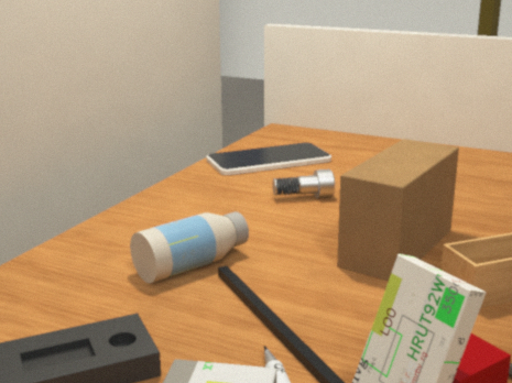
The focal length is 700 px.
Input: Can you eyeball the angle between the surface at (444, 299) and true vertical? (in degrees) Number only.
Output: 22
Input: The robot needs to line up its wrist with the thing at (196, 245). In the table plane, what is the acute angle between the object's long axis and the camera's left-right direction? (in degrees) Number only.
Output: 38
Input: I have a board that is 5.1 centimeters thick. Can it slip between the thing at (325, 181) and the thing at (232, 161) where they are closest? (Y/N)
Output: Y
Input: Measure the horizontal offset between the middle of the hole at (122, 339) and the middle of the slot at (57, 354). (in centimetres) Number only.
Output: 4.2
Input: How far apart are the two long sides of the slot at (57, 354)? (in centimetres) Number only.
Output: 2.3
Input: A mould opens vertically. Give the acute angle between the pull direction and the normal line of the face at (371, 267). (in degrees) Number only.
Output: 90
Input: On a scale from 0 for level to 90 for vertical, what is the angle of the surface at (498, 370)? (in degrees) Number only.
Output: 90
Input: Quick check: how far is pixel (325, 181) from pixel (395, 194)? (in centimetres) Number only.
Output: 19.7
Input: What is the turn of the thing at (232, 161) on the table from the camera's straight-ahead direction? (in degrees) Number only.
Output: 69
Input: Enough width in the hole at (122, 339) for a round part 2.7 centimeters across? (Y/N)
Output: N
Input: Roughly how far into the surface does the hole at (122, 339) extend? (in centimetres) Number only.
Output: 0.8
